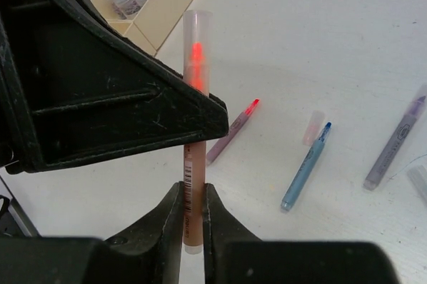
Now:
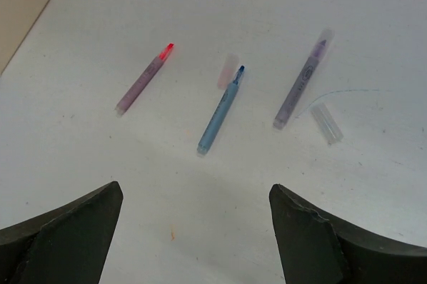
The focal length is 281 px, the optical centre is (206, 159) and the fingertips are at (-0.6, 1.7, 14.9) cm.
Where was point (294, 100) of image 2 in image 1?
[387, 161]
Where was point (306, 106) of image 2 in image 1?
[402, 167]
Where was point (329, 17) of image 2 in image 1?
out of view
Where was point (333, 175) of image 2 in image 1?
out of view
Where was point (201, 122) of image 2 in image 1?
[285, 177]
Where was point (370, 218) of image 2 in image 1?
out of view
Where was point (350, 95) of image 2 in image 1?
out of view
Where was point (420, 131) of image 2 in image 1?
out of view
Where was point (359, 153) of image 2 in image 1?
out of view
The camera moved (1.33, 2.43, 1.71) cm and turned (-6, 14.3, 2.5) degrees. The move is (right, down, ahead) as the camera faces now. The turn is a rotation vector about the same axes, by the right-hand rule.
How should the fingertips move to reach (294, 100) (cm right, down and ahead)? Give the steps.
Match in image 1: (387, 161)
Lens distortion: small
Corrected for the turn = (387, 161) rotated by (6, -14.3, -2.5) degrees = (300, 127)
Parallax in y = 127 − 100 = 27 px
Pixels from centre = 127 − 159 = -32 px
Depth = (focal length × move down − pixels from centre × move ahead) / parallax = (281 × 2.43 − (-32) × 1.71) / 27 = (682.83 − (-54.72)) / 27 = 737.55 / 27 = 27.3 cm
Right of the camera = (x − centre x) × depth / focal length = (294 − 206) × 27.3 / 281 = 8.5 cm
Down from the camera = (y − centre y) × depth / focal length = (100 − 159) × 27.3 / 281 = -5.7 cm
Offset = (right, down, depth) − fingertips = (8.5, -5.7, 27.3) − (-0.6, 1.7, 14.9) = (9.1, -7.4, 12.4) cm
Between the fingers? no
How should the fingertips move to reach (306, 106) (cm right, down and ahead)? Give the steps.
Match in image 1: (402, 167)
Lens distortion: small
Corrected for the turn = (402, 167) rotated by (6, -14.3, -2.5) degrees = (312, 132)
Parallax in y = 132 − 106 = 26 px
Pixels from centre = 132 − 159 = -27 px
Depth = (focal length × move down − pixels from centre × move ahead) / parallax = (281 × 2.43 − (-27) × 1.71) / 26 = (682.83 − (-46.17)) / 26 = 729 / 26 = 28.0 cm
Right of the camera = (x − centre x) × depth / focal length = (306 − 206) × 28.0 / 281 = 10.0 cm
Down from the camera = (y − centre y) × depth / focal length = (106 − 159) × 28.0 / 281 = -5.3 cm
Offset = (right, down, depth) − fingertips = (10.0, -5.3, 28.0) − (-0.6, 1.7, 14.9) = (10.6, -7.0, 13.1) cm
Between the fingers? no
